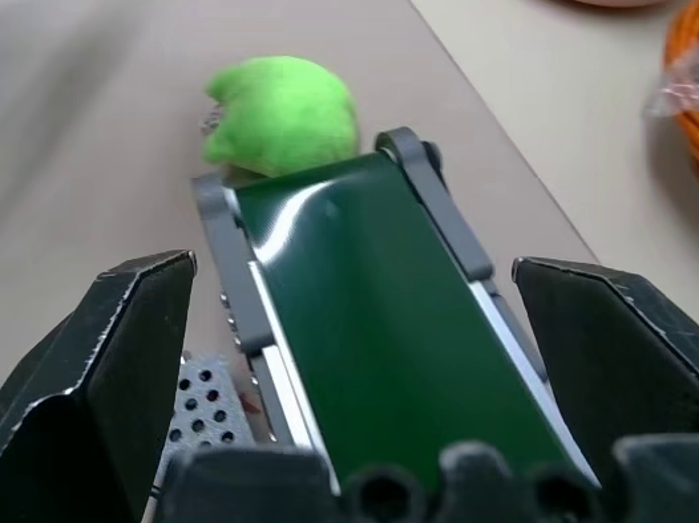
So is the belt @ (366,309) further from the camera than 300 millimetres, would you say?
No
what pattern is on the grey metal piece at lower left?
rows of round holes
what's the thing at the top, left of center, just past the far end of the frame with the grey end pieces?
a bright green plush toy
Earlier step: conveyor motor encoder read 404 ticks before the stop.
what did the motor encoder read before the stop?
The encoder read 404 ticks before the stop.
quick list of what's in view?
A small conveyor with a green belt, a bright green plush toy, a perforated metal piece, something orange at the right edge, and the gripper's dark jaws.
